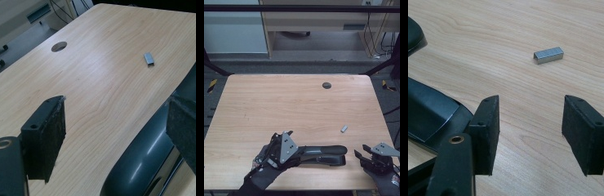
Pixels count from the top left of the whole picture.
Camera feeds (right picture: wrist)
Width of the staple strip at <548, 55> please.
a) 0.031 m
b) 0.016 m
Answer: b
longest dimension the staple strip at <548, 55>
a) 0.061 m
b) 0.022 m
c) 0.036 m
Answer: c
